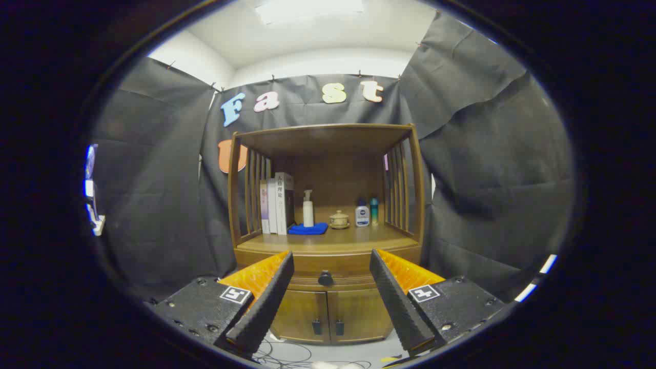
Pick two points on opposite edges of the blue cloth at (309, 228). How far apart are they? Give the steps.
Real span ~ 14.3 cm
Edges: (289, 228), (326, 228)
Apparent span = 326 - 289 = 37 px
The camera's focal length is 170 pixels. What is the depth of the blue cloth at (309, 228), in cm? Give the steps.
Distance = focal length * real span / apparent span = 170 * 14.3 / 37 = 65.7 cm
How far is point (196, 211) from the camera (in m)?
0.87
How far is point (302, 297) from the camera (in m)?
0.37
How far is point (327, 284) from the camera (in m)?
0.35
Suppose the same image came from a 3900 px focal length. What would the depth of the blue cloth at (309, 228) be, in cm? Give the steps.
Distance = focal length * real span / apparent span = 3900 * 14.3 / 37 = 1507.3 cm
